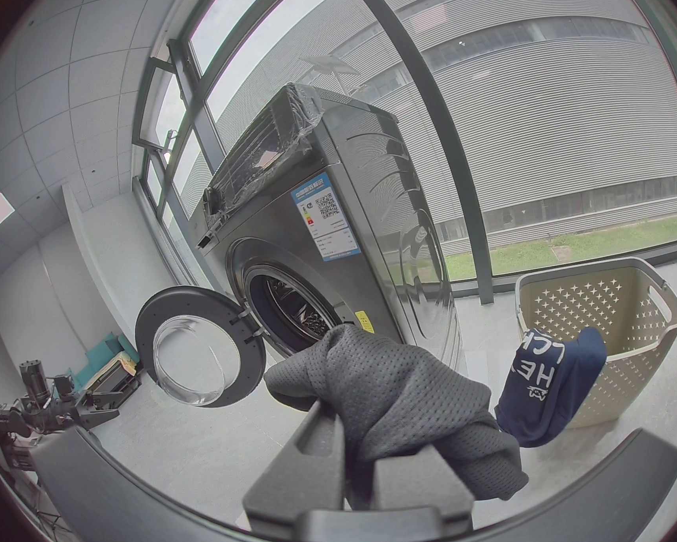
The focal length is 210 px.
Query: i need the depth for the point at column 348, row 298
Answer in meters. Round it.
Result: about 0.31 m
Query: Estimate the real-world distance between the point at column 399, row 175 and the point at column 337, row 320. Answer in meters. Round it.
Result: about 0.32 m
Query: Along the viewing direction, how far away is the point at column 478, row 377, in meters? Round it.
Result: about 0.55 m
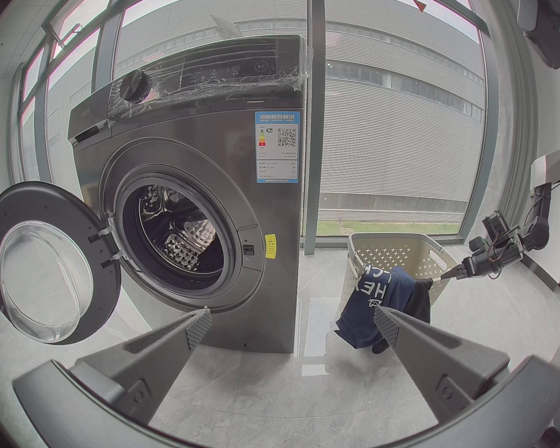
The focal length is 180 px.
Query: i need the depth for the point at column 144, row 161
Answer in meters. Round it.
Result: about 0.28 m
Query: Estimate the real-world distance between the point at column 186, row 176 and the point at column 438, row 304. Answer in meters. Round it.
Result: about 1.15 m
Query: Along the viewing direction, how far away is the point at column 155, row 259, in meters? Round it.
Result: about 0.46 m
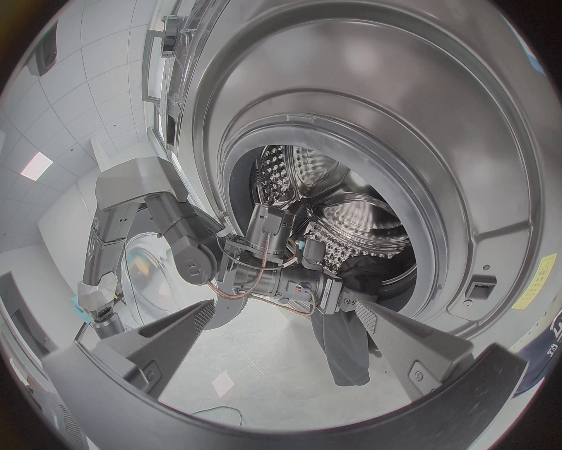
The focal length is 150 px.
Query: i need the depth for the point at column 220, row 306
Answer in meters. Round it.
Result: about 0.38 m
Query: Estimate the real-world distance between the point at column 227, row 303 and the point at column 224, row 172. Answer in meters. Round it.
Result: about 0.35 m
Query: Along the viewing direction, how far away is the point at column 227, row 303, in meters? Round it.
Result: about 0.38 m
